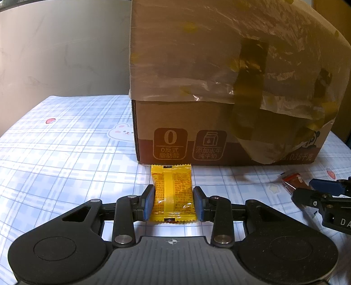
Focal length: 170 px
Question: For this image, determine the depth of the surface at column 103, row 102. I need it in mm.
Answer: roughly 387 millimetres

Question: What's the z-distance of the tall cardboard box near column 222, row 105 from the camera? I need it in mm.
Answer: roughly 173 millimetres

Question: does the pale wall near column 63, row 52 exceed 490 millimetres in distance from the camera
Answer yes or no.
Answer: yes

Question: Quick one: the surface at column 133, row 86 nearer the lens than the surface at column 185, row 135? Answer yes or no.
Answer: yes

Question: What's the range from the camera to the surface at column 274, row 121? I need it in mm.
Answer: roughly 169 millimetres

